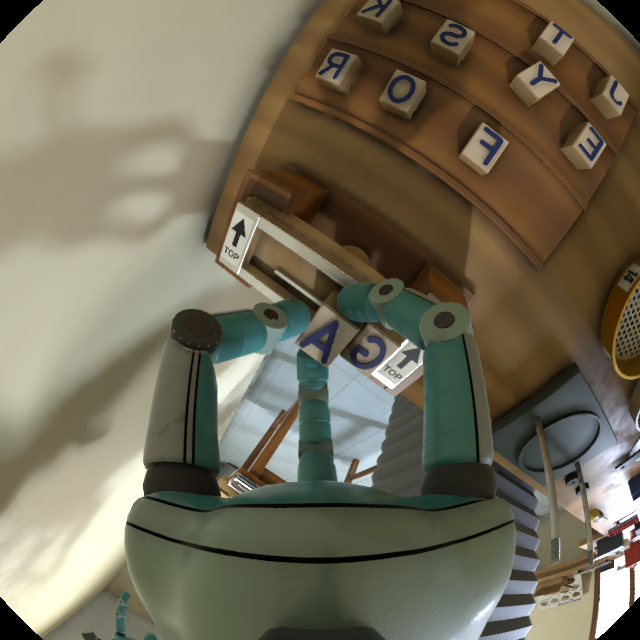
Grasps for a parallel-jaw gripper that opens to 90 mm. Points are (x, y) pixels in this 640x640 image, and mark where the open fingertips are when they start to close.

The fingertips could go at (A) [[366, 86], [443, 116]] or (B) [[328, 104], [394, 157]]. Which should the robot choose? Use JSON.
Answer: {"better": "A", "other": "misses"}

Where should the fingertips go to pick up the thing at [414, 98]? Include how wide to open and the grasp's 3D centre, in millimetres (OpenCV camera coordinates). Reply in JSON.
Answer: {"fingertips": [[377, 87], [432, 112]], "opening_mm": 45, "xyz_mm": [61, -160, 128]}

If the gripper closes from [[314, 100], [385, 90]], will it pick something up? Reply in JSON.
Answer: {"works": false, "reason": "slips"}

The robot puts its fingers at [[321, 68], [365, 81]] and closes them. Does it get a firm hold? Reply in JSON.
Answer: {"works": true}

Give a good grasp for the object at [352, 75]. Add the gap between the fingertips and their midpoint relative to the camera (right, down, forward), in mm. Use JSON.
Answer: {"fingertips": [[309, 79], [377, 61]], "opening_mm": 57, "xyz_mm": [17, -195, 129]}

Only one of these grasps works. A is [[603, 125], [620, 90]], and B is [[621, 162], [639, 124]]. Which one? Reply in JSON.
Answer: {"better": "A", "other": "misses"}

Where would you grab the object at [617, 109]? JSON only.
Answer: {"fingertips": [[586, 78], [623, 118]]}

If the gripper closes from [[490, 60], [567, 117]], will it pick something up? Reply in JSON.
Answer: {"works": true}

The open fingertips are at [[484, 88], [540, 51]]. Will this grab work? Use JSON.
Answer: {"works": false, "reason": "blocked"}

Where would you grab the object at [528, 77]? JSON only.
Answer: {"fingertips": [[510, 64], [550, 110]]}

